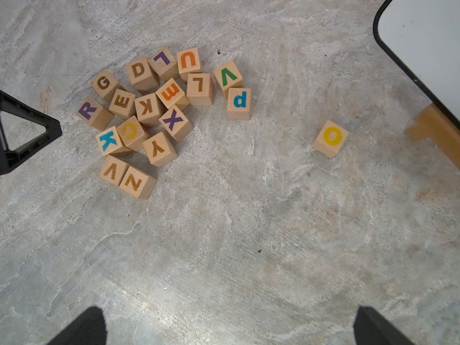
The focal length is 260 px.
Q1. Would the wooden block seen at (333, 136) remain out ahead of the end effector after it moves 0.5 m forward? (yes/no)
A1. No.

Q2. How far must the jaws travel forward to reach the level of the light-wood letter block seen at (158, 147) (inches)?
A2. 9.8 in.

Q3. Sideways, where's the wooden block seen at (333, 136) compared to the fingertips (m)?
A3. 0.115 m right.

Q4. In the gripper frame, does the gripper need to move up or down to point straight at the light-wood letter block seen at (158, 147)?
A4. Down.

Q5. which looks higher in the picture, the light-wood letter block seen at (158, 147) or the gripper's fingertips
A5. The light-wood letter block seen at (158, 147).

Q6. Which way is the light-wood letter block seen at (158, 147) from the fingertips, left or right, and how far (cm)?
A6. 9.9 cm left.

